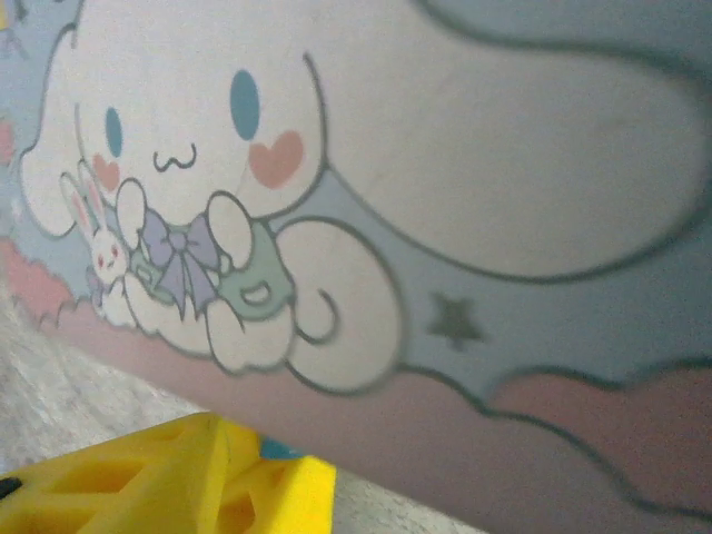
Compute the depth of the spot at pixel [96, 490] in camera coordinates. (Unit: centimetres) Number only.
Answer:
7.0
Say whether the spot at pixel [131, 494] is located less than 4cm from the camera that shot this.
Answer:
nope
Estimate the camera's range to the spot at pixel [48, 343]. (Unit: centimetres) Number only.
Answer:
33.7
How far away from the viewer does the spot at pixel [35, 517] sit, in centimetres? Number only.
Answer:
5.8
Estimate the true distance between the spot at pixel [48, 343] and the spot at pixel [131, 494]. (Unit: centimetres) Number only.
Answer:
34.9
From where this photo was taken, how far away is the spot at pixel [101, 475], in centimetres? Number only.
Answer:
7.1
